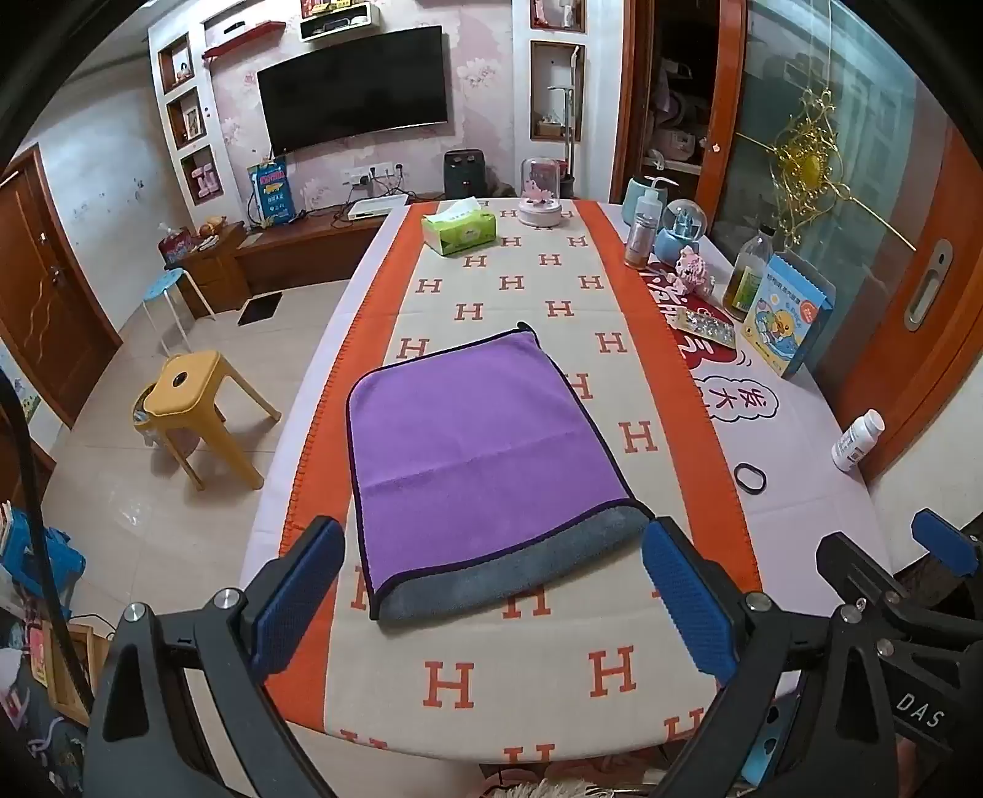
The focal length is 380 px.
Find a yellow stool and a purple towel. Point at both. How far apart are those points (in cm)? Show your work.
Yellow stool: at (182, 397), depth ≈ 93.1 cm
Purple towel: at (489, 486), depth ≈ 40.4 cm
Gap across the image ≈ 100.8 cm
Depth gap = 93.1 - 40.4 = 52.7 cm
Total distance = sqrt(gap across the image^2 + depth gap^2) = sqrt(100.8^2 + 52.7^2) = 113.7 cm
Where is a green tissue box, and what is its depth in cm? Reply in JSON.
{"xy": [445, 236], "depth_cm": 70.0}
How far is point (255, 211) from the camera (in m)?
1.90
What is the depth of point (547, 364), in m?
0.51
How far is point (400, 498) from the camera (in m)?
0.40
